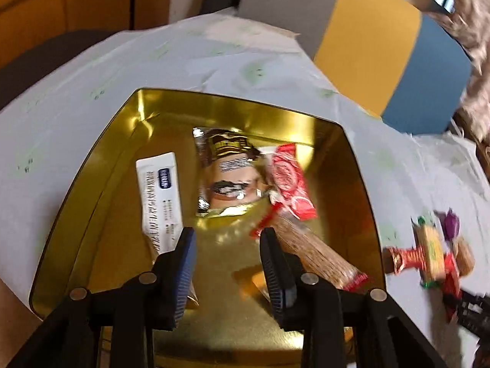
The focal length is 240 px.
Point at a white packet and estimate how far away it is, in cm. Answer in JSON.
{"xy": [156, 194], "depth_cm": 22.3}
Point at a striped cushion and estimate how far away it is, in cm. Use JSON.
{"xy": [367, 49], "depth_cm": 73.7}
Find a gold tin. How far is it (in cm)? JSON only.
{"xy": [88, 179], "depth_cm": 19.3}
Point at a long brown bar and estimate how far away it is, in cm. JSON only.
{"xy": [317, 255], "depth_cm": 17.7}
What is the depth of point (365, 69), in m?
0.787
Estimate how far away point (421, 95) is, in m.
0.732
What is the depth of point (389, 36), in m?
0.668
